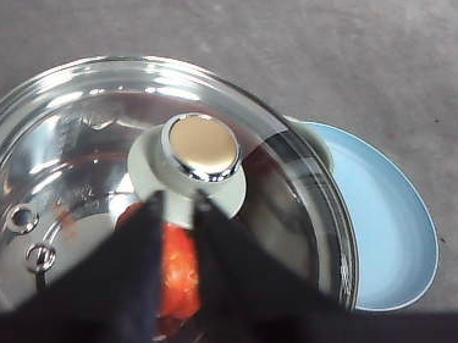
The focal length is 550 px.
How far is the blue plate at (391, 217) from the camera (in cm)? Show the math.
Physical size: about 17.7 cm
Opposite edges: (358, 138), (406, 305)
Size in the image = sqrt((406 - 358)^2 + (305 - 138)^2) = 174 px
Depth = focal length * physical size / size in the image = 550 * 17.7 / 174 = 55.9 cm
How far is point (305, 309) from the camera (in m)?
0.08
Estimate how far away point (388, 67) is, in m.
0.76
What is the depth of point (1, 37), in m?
0.57
